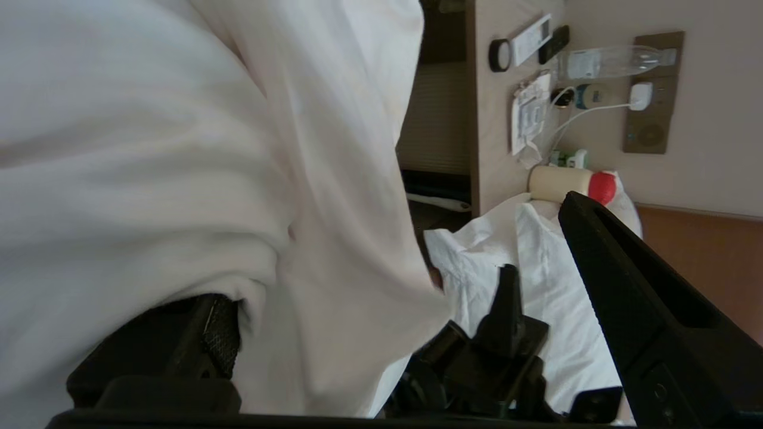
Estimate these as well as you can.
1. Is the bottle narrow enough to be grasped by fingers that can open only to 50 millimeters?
no
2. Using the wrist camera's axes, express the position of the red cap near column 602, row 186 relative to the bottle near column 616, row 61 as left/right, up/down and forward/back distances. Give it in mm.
44 left, 287 down, 22 back
